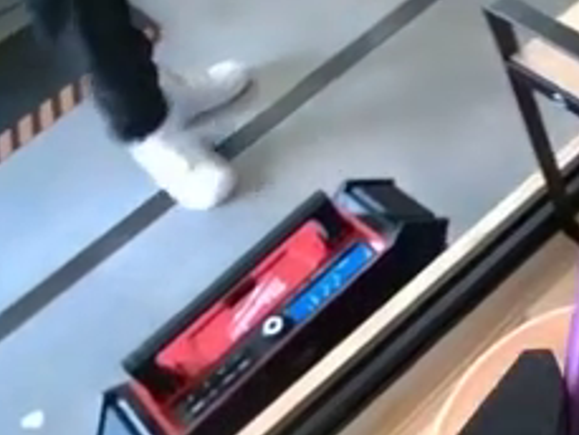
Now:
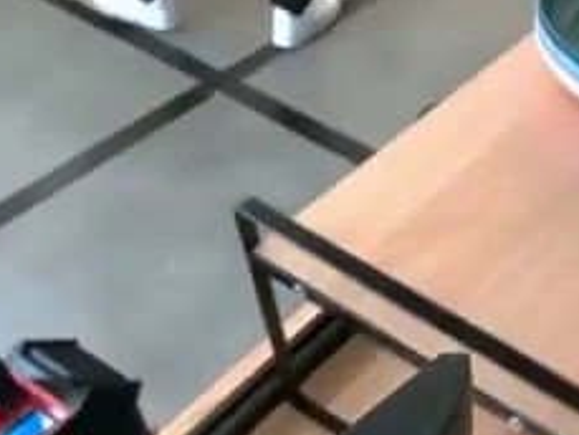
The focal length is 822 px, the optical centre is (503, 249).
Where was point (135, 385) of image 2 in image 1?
[443, 221]
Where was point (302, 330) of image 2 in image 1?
[578, 155]
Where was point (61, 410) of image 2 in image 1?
[379, 243]
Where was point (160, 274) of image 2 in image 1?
[470, 119]
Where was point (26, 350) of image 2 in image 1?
[349, 188]
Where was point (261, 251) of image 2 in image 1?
[520, 58]
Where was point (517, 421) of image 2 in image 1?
out of view
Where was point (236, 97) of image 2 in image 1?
out of view
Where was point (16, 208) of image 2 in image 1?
[346, 62]
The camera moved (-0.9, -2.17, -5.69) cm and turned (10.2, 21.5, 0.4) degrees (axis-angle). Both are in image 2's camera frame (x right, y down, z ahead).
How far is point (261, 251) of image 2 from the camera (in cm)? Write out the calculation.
In image 1: (520, 58)
Lens distortion: small
Corrected for the turn = (520, 58) rotated by (-10.2, -21.5, -0.4) degrees = (201, 203)
Shift in x = 201 - 261 = -60 px
Pixels from centre = 201 - 503 = -302 px
Depth = (focal length * move right - pixels from centre * move ahead) / shift = (822 * (-0.9) - (-302) * (-5.69)) / (-60) = (-739.8 - 1718.38) / (-60) = -2458.18 / (-60) = 41.0 cm
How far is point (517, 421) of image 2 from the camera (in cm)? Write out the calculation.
In image 1: out of view, so can't triangulate
Depth by eye ≈ 36.1 cm
